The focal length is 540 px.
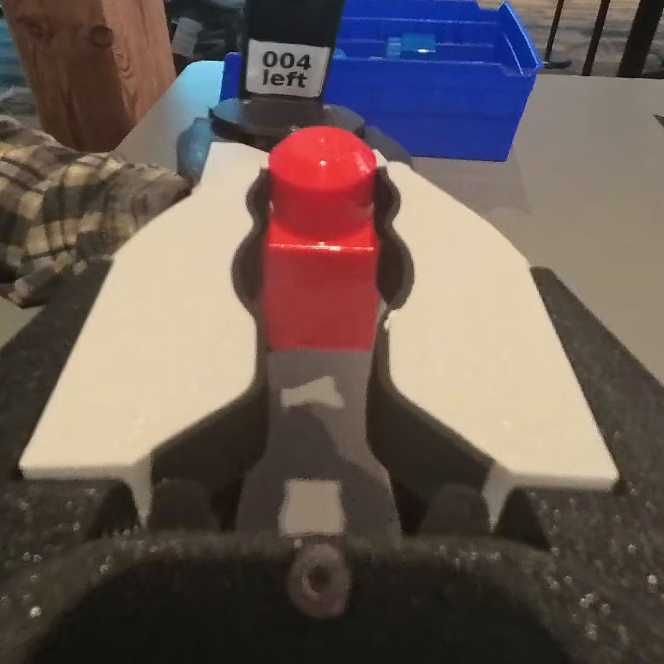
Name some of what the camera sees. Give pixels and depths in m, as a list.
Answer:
- blue plastic bin (438, 81): 0.441 m

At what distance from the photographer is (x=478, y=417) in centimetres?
7.3

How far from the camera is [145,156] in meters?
0.511

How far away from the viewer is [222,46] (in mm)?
2307

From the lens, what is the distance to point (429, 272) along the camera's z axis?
0.304 ft

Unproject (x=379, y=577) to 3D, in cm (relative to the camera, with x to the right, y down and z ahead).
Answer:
(0.4, 2.1, 5.6)

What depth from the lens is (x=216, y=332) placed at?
82mm

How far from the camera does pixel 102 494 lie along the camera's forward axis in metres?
0.065

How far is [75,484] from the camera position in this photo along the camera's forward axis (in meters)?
0.066

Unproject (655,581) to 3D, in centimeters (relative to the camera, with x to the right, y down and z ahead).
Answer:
(3.2, 2.3, 6.1)

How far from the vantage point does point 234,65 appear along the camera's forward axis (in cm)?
44.4
